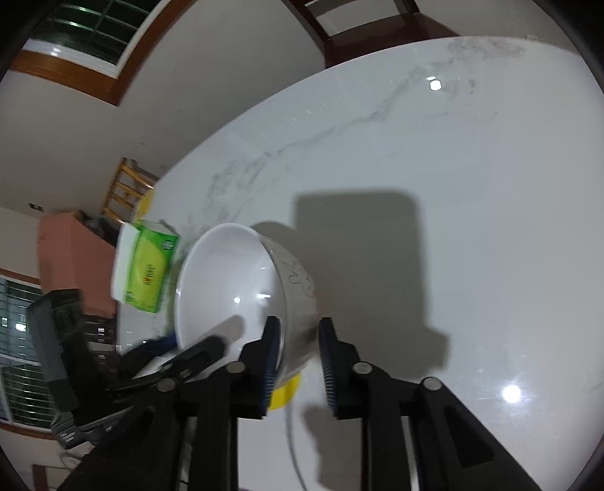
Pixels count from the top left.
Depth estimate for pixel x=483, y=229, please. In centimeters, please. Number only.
10.7
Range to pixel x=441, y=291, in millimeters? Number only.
118
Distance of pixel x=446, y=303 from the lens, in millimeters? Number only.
115
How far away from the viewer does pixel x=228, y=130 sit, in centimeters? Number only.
31.0
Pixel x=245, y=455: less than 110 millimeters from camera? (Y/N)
N
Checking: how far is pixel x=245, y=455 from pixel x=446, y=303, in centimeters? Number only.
23.4
